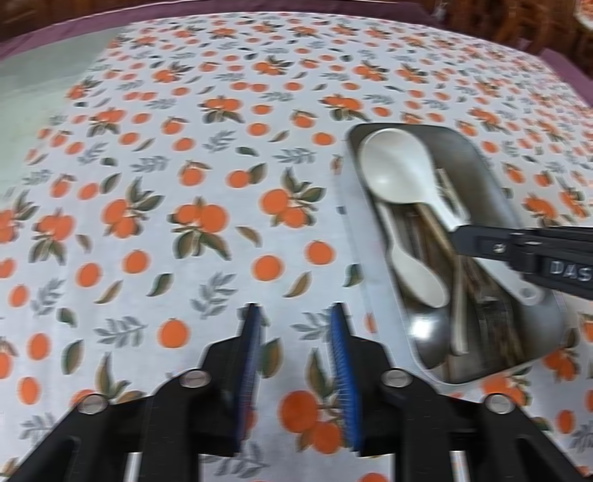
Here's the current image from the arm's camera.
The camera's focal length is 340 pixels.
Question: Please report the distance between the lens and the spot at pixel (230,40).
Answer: 18.8 in

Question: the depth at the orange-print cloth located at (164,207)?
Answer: 10.8 in

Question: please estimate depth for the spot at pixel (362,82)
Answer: 16.3 in

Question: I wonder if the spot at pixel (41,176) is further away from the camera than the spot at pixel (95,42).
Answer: No

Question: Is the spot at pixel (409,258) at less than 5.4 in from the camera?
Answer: No

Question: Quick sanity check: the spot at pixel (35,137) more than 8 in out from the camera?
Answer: Yes

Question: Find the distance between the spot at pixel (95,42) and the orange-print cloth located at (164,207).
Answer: 19.9 in

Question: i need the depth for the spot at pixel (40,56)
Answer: 19.0 in

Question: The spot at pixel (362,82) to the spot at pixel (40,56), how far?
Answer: 25.4 in

